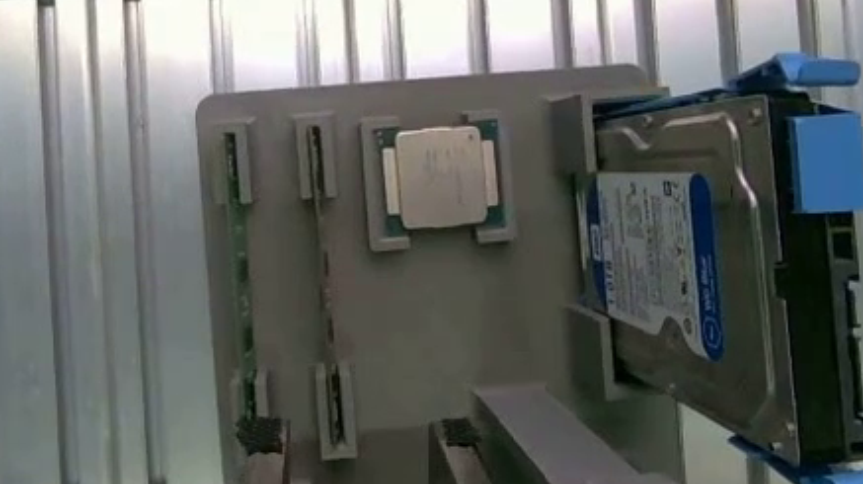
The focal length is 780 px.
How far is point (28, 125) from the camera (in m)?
0.354
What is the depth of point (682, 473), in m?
0.356
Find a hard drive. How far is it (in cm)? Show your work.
Location: (721, 222)
Edges: (720, 95), (731, 429)
Span in pixels = √((731 - 720)² + (429 - 95)²) = 334 px
Actual span ≈ 10.2 cm
Depth = focal length · actual span / span in pixels = 780 · 10.2 / 334 = 23.8 cm
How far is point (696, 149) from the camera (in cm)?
24.4
